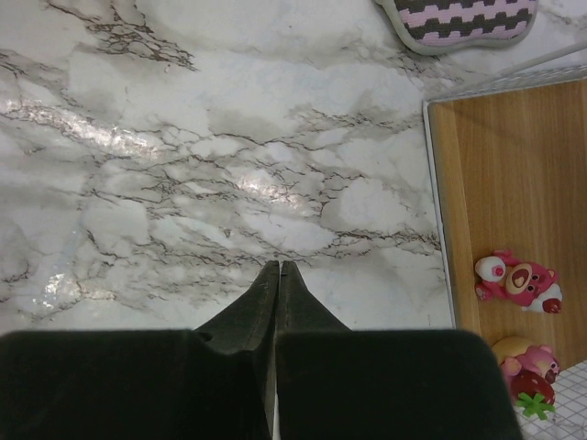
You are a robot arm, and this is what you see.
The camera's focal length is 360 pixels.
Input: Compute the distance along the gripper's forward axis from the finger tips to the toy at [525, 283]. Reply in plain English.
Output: The fingertips would come level with the toy at [525, 283] after a forward move of 0.063 m.
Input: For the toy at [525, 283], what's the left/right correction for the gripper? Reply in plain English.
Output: Seen from the wrist camera, the toy at [525, 283] is offset from the fingertips by 0.190 m to the right.
